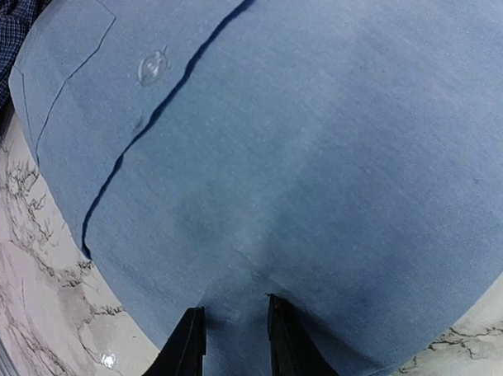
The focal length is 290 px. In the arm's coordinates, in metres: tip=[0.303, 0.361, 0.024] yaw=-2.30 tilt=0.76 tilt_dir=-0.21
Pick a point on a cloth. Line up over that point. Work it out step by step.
Cloth: pixel (306, 155)
Going straight down, the gripper lands at: (239, 317)
Error right in the picture ≈ 0.027 m
Error up in the picture ≈ 0.058 m
Picture right, in the arm's axes = (cos(yaw), sin(yaw)) = (cos(-2.30), sin(-2.30)) = (-0.666, -0.746)
Picture up, in the arm's axes = (-sin(yaw), cos(yaw)) = (0.746, -0.666)
Move = error right * picture right + error up * picture up = 0.027 * (-0.666, -0.746) + 0.058 * (0.746, -0.666) = (0.025, -0.059) m
Goal = tip + move = (0.303, 0.361) + (0.025, -0.059) = (0.328, 0.302) m
Length of the move = sqrt(0.025^2 + (-0.059)^2) = 0.064 m
Already lined up (within 0.02 m)? 0.064 >= 0.02, so no
